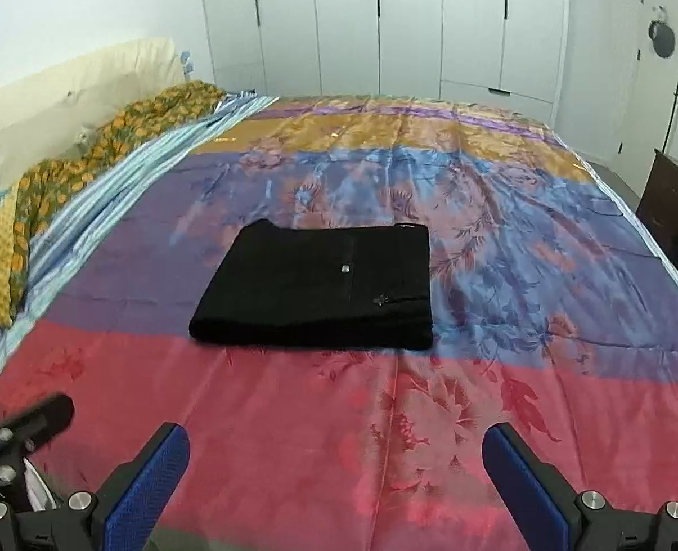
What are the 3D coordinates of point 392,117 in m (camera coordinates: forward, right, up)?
(1.185, 0.196, 0.591)

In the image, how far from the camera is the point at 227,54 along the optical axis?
206.1 centimetres

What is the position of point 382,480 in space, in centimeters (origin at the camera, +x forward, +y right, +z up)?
(27.5, 4.1, -18.5)

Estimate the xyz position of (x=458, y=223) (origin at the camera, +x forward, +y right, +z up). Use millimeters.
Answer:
(614, 219, 101)

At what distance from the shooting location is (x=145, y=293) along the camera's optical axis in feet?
1.690

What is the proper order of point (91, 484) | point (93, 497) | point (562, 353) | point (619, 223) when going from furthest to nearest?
point (619, 223)
point (562, 353)
point (91, 484)
point (93, 497)

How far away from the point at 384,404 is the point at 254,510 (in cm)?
17.3

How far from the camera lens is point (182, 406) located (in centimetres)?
35.2

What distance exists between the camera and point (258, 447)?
312mm

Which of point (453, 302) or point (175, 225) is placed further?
point (175, 225)

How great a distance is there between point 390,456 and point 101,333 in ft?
1.510

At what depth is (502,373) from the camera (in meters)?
0.369

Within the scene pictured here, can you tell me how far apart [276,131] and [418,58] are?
56.15 inches

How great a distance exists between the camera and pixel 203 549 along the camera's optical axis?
0.755ft

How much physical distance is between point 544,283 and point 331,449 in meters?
0.415

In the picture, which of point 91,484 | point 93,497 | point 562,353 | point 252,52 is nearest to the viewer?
point 93,497

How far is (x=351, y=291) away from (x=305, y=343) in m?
0.087

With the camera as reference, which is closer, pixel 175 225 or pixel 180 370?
pixel 180 370

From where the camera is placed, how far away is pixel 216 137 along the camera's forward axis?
111.6cm

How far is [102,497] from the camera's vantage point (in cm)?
6.0

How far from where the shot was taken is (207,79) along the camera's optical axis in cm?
207.9

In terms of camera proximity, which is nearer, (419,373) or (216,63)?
(419,373)

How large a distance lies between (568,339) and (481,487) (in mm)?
262
